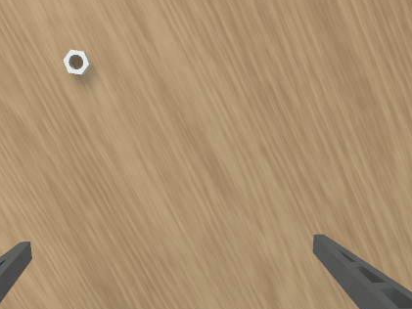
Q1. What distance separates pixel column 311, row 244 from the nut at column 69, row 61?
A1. A string stretched from pixel column 311, row 244 to the nut at column 69, row 61 would measure 0.138 m.

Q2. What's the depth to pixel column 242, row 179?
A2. The picture puts pixel column 242, row 179 at a depth of 0.170 m.

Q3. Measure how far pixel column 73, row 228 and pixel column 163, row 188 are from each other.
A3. The distance from pixel column 73, row 228 to pixel column 163, row 188 is 0.047 m.

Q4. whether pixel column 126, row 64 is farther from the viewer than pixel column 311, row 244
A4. no

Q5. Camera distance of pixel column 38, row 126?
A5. The camera depth at pixel column 38, row 126 is 0.157 m.

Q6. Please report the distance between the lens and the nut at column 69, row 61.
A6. The nut at column 69, row 61 has a depth from the camera of 0.150 m.

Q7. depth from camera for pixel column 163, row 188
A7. Pixel column 163, row 188 appears at a camera distance of 0.168 m.

